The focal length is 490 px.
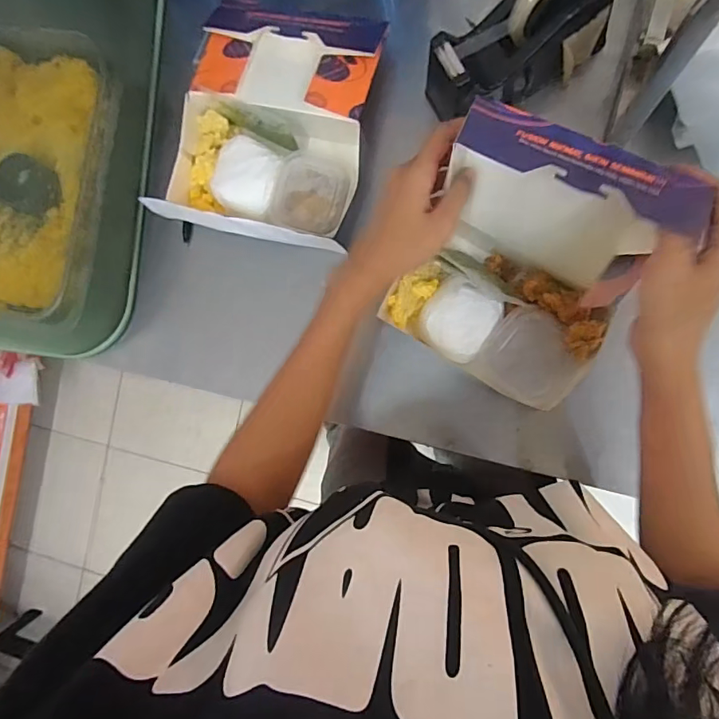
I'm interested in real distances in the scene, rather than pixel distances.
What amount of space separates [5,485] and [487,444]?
1361 mm

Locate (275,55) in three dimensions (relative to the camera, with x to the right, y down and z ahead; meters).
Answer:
(-0.079, -0.287, 0.482)

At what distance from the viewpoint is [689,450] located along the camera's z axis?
0.33 m

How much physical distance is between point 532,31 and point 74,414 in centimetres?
148.7

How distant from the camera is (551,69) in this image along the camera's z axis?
462 mm

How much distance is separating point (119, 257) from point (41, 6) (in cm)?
26.2

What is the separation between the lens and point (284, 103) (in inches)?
18.22

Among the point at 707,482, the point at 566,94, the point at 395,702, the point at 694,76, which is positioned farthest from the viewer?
the point at 566,94

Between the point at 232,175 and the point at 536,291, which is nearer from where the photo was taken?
the point at 536,291

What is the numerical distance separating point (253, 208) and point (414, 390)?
25.7 cm

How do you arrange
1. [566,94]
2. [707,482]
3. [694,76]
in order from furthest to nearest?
[566,94], [694,76], [707,482]

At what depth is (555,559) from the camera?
253mm

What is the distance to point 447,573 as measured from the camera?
8.89 inches

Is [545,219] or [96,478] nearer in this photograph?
[545,219]

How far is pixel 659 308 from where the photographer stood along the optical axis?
328 mm

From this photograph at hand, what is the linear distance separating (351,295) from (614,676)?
26.8cm

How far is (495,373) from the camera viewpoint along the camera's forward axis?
46.4cm

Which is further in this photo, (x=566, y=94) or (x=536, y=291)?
(x=566, y=94)

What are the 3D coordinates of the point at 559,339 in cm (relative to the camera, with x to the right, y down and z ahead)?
(18.1, -1.7, 43.8)

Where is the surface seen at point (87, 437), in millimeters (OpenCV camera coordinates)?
(-804, 232, 1442)

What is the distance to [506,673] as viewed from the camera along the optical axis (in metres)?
0.18

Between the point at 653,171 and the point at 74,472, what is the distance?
62.48 inches

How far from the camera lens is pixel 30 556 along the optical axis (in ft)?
4.65
